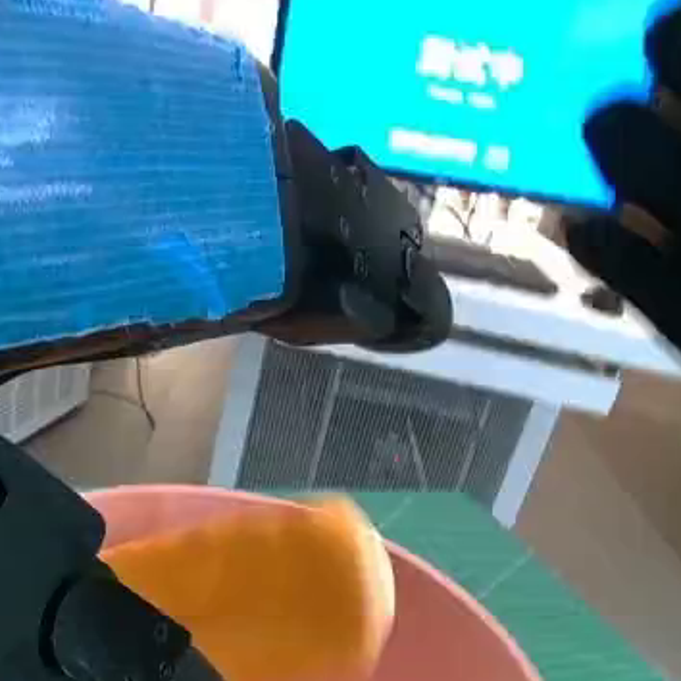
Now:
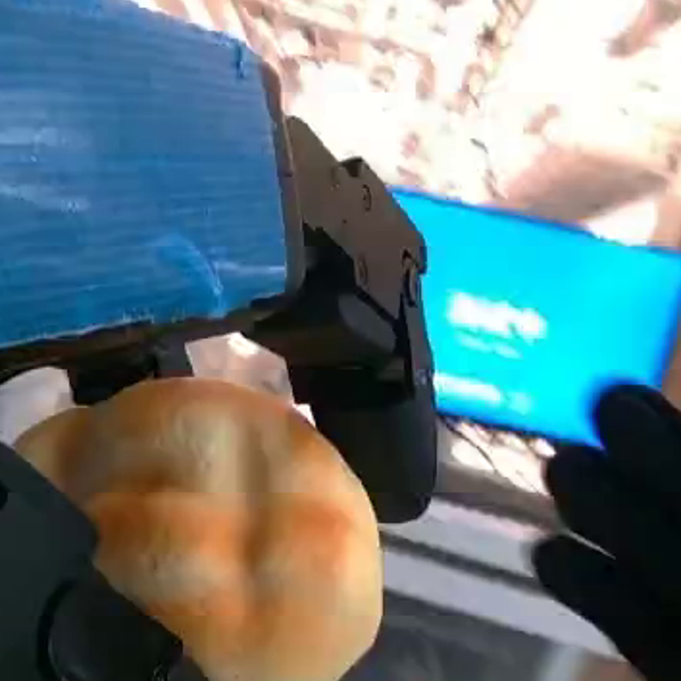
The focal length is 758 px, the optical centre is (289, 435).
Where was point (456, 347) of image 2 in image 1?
[427, 100]
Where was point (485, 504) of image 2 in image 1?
[462, 270]
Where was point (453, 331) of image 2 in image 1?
[423, 83]
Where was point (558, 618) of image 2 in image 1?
[537, 376]
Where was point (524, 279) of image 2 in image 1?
[498, 14]
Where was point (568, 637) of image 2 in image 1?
[546, 394]
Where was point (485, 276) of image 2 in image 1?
[455, 12]
